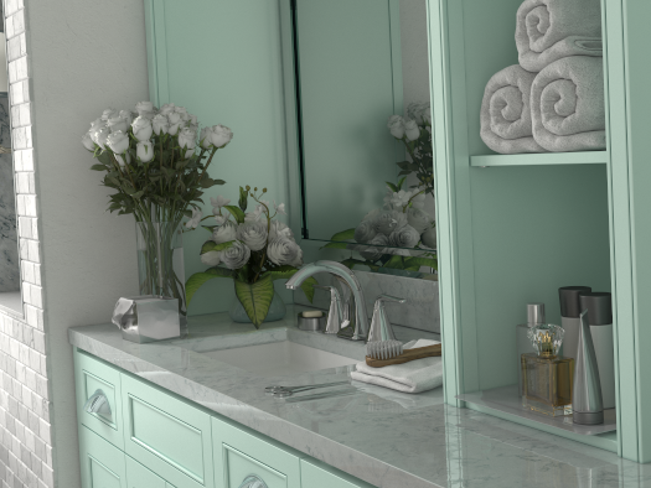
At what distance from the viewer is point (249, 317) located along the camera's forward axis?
2955mm

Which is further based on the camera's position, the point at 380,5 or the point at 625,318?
the point at 380,5

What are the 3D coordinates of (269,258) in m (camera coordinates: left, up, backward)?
(0.16, -0.04, -3.10)

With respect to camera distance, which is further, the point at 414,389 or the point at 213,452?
the point at 213,452

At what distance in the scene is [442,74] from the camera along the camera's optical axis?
195 cm

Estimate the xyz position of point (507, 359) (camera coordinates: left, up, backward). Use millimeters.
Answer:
(-336, -214, -2039)

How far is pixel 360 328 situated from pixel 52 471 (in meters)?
1.09

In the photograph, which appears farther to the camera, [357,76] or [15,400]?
[15,400]

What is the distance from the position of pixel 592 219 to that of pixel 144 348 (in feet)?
4.01

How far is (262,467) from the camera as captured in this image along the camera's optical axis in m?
2.10

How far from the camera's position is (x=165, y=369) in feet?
8.20

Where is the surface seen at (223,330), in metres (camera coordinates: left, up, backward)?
(0.28, -0.24, -3.03)

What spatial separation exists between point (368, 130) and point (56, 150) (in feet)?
2.99

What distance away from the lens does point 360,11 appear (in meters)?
3.02

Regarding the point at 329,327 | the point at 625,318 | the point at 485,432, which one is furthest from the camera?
the point at 329,327

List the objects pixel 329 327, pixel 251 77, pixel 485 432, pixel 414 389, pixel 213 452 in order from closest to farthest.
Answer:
pixel 485 432, pixel 414 389, pixel 213 452, pixel 329 327, pixel 251 77

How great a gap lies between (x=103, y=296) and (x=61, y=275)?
0.14m

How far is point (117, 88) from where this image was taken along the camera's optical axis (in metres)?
3.25

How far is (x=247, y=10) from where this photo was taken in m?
3.37

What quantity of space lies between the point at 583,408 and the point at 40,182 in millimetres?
1916

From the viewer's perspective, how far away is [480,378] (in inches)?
79.2

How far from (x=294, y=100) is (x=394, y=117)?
56 centimetres

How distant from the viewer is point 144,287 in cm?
306
